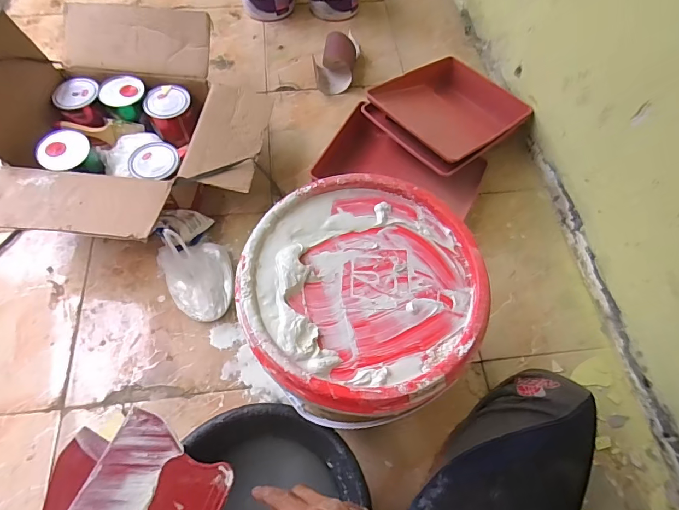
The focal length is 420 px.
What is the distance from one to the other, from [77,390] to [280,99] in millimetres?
862

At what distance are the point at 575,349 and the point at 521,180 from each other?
0.438 meters

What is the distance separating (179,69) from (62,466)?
0.879 meters

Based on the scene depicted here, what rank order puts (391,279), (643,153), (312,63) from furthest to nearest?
(312,63) > (643,153) > (391,279)

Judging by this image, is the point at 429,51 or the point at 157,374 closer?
the point at 157,374

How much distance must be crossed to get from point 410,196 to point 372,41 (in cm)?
95.4

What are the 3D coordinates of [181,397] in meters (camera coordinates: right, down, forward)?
(-0.300, 0.269, 0.789)

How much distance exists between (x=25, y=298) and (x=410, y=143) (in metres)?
0.910

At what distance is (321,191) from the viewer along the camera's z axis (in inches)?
22.63

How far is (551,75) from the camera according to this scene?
99.0 centimetres

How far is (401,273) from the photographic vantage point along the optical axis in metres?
0.530

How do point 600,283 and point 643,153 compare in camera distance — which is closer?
point 643,153

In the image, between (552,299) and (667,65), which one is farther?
(552,299)

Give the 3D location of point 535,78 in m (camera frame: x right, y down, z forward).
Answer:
(0.497, -0.447, 1.056)

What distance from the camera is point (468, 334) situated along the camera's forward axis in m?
0.476

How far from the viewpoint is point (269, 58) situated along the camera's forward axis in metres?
1.268

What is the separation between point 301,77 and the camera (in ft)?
3.984

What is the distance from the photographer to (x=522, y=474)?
464mm

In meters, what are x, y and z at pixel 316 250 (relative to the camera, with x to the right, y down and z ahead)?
(-0.030, -0.006, 0.546)

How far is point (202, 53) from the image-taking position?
3.149 feet

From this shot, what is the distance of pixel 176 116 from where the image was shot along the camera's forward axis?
0.976 metres

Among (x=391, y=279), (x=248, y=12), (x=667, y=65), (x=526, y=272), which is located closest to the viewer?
(x=391, y=279)

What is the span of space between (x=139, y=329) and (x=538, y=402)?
740mm
